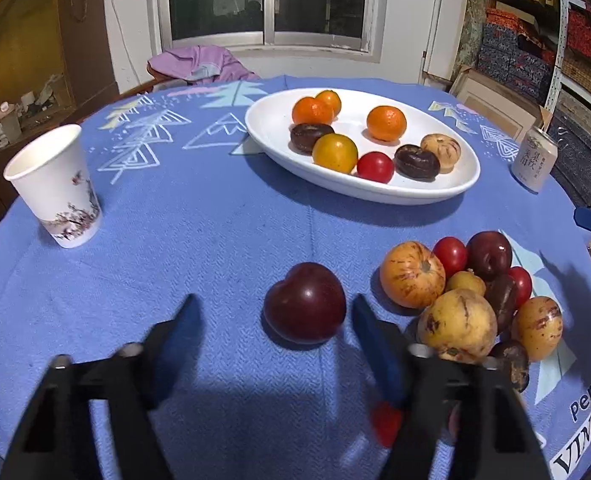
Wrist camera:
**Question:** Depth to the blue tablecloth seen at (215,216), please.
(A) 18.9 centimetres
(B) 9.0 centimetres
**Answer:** A

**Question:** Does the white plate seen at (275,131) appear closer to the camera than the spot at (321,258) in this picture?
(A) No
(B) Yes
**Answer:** A

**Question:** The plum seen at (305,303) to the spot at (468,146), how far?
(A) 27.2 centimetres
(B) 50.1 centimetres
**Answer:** A

